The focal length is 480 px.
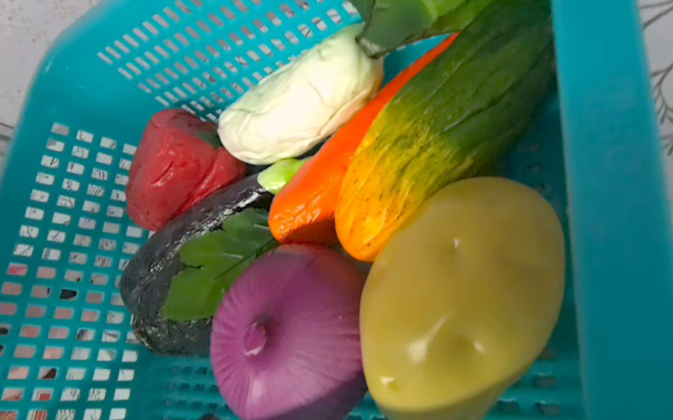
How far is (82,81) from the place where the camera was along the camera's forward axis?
12.57 inches

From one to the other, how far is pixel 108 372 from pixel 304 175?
199mm

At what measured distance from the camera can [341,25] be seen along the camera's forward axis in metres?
0.254

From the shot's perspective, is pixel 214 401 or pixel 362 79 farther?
pixel 214 401

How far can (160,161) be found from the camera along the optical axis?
295 mm

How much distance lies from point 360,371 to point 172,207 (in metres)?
0.165

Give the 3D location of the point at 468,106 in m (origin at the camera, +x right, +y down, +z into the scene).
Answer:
(0.049, -0.036, 0.167)

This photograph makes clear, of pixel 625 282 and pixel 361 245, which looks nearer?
pixel 625 282

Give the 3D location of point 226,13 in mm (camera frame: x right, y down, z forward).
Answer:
(-56, -99, 262)

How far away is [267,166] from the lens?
269mm

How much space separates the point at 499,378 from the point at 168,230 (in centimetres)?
19.4

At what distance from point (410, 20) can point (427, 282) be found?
9.9 cm

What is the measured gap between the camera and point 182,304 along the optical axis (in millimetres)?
244

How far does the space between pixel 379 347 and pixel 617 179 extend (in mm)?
86

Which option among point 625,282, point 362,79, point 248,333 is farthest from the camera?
point 362,79

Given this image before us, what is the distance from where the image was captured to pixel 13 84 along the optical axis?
0.593m

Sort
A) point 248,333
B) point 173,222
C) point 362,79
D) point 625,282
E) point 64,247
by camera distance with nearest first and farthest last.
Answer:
point 625,282 < point 248,333 < point 362,79 < point 173,222 < point 64,247

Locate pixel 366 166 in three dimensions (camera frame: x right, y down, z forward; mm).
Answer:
(12, -16, 179)

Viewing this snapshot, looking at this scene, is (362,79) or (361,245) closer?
(361,245)

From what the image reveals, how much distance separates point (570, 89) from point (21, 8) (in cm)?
52.0

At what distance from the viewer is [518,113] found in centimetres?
16.7

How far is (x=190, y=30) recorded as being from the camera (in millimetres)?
277

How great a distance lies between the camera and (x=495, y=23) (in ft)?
0.560
